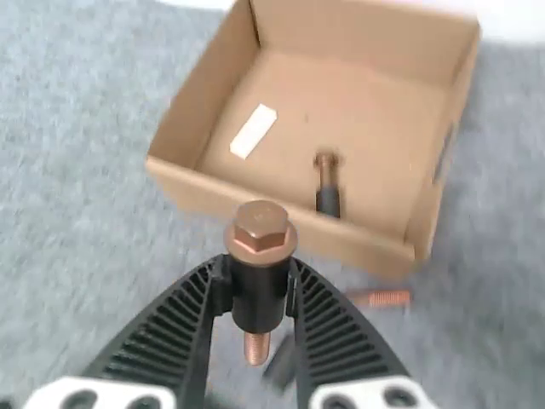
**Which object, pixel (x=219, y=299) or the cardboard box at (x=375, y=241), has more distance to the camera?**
the cardboard box at (x=375, y=241)

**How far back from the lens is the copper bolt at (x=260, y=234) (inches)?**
4.0 in

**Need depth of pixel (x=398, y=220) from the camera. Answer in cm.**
29.4 cm

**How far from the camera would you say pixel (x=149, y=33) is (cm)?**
41.0 cm

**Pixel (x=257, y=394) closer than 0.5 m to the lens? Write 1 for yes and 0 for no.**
1

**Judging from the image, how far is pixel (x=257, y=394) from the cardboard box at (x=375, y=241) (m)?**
0.131 m

